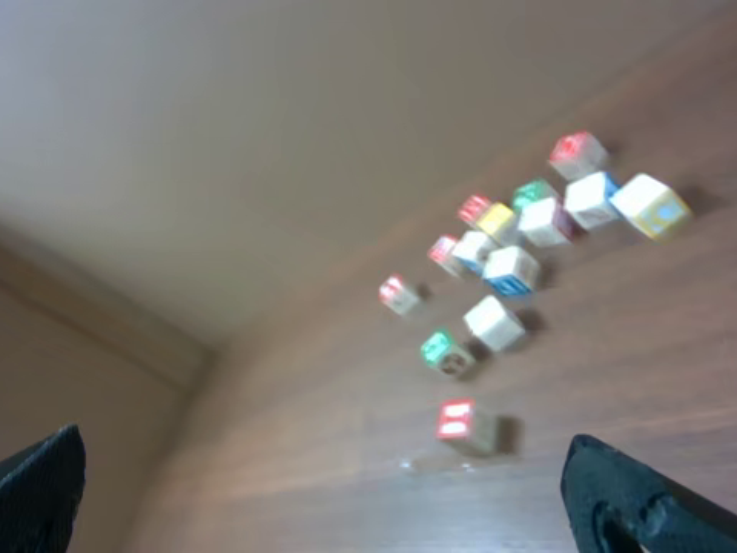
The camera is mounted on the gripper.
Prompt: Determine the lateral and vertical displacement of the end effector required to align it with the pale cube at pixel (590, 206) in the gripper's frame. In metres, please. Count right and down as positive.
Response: 0.210, 0.043

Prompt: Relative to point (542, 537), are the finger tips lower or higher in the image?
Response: higher

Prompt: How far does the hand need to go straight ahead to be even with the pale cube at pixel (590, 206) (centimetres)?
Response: 31.2

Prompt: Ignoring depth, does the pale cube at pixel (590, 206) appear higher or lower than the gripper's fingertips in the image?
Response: higher

